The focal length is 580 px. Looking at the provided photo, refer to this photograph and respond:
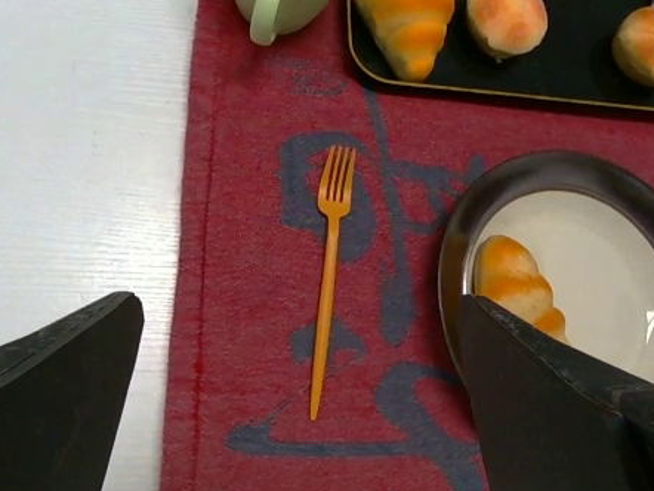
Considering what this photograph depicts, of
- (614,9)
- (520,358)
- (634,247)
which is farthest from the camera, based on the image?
(614,9)

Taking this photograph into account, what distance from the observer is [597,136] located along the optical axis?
1.535 feet

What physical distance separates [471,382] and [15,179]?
12.63 inches

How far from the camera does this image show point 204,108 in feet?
1.278

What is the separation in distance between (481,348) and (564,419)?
0.143 ft

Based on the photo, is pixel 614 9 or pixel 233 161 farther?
pixel 614 9

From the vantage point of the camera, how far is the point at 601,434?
0.076 meters

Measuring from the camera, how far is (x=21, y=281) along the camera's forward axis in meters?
0.340

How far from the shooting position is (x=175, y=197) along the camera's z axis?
376mm

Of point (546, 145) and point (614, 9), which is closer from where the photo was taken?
point (546, 145)

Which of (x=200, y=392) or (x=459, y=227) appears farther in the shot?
(x=459, y=227)

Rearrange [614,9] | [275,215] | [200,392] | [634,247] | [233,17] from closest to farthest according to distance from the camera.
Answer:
[200,392] → [275,215] → [233,17] → [634,247] → [614,9]

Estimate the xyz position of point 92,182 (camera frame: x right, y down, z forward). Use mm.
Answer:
(-149, -40, 365)

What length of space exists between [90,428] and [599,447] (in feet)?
0.310

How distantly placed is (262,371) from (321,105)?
188mm

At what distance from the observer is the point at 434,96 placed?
0.436 meters

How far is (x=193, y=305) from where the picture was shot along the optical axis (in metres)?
0.356

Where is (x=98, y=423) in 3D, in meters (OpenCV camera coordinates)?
(-0.049, 0.038, 0.123)

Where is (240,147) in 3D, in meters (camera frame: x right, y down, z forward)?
(-0.058, -0.066, 0.389)

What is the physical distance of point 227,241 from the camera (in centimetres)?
37.1

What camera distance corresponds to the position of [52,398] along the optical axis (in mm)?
101

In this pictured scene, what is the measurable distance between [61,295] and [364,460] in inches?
8.28

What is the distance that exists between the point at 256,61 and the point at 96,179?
0.137 meters
